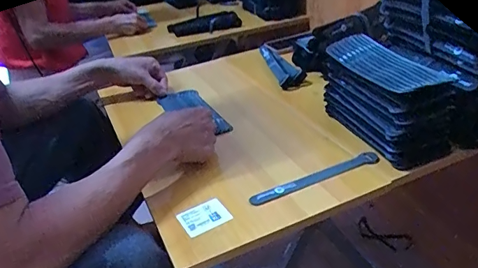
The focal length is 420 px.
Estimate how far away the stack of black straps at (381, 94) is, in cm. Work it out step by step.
Edge pixels: (326, 47), (450, 151)
Real size ~ 24.5 cm
Apparent size = sqrt((450 - 326)**2 + (151 - 47)**2) = 162 px
Distance = focal length * real size / apparent size = 420 * 24.5 / 162 = 63.5 cm
